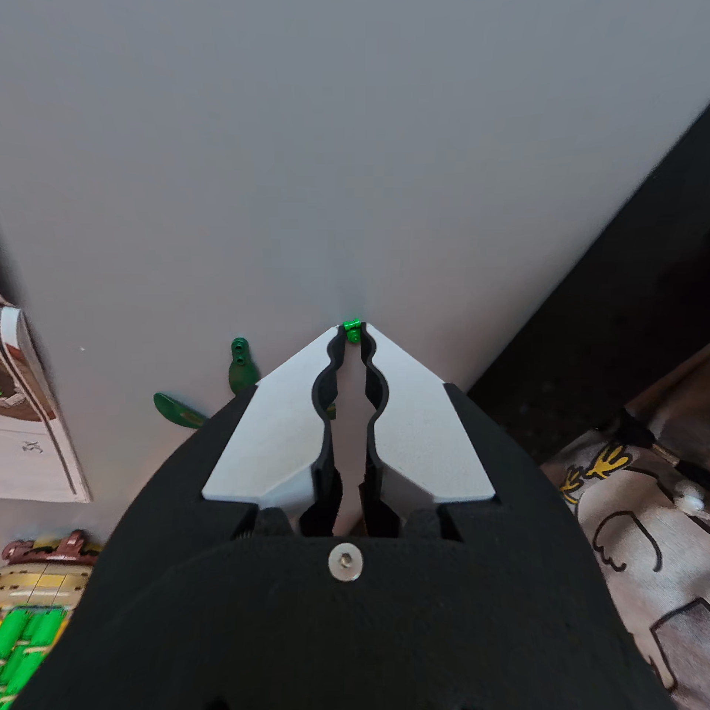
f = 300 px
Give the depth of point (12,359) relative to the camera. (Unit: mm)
It's 139mm away.
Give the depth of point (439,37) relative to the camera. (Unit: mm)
It's 89mm away.
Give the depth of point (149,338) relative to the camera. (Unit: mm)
It's 147mm away.
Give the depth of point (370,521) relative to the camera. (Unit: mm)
It's 308mm away.
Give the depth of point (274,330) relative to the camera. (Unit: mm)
It's 152mm away.
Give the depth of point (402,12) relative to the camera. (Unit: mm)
It's 85mm away.
